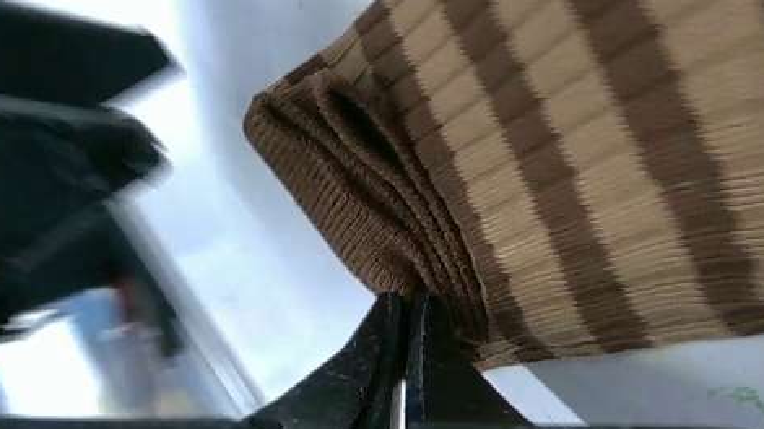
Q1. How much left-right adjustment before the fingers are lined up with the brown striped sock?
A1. right by 3.5 centimeters

